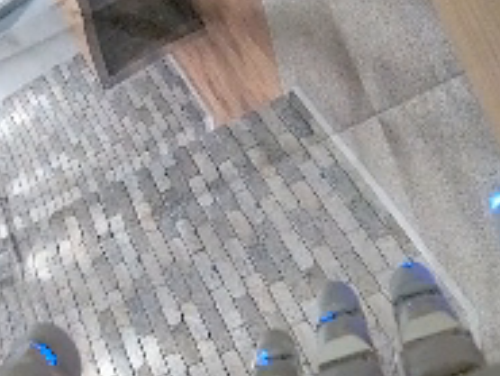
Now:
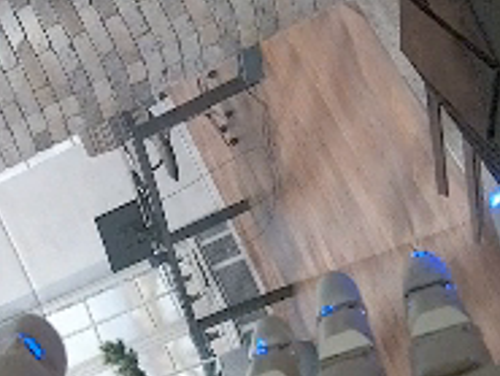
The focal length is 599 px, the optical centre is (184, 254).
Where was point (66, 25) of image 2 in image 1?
[185, 355]
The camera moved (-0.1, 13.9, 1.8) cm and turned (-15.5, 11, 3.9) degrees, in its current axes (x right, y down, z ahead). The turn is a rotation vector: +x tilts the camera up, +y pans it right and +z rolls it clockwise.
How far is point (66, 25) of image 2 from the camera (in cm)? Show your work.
Match in image 1: (185, 355)
Lens distortion: small, but non-square pixels can throw off triangulation
Estimated depth ≈ 59.2 cm
